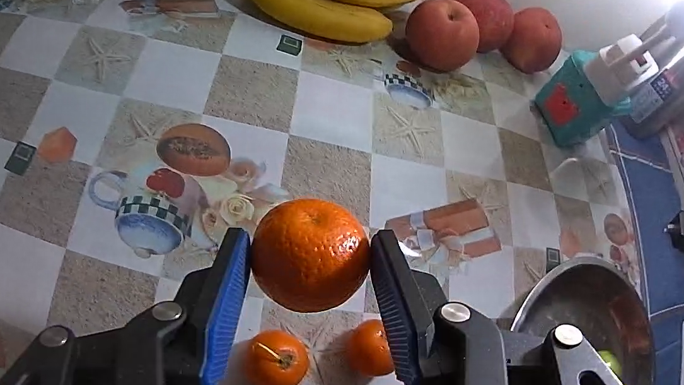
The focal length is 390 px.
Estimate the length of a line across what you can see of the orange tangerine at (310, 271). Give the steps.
Real size ≈ 3.6 cm
Opposite edges: (310, 197), (310, 312)
Size in the image = 312 - 197 = 115 px
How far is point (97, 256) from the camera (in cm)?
21.5
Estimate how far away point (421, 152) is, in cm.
31.6
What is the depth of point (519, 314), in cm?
22.3
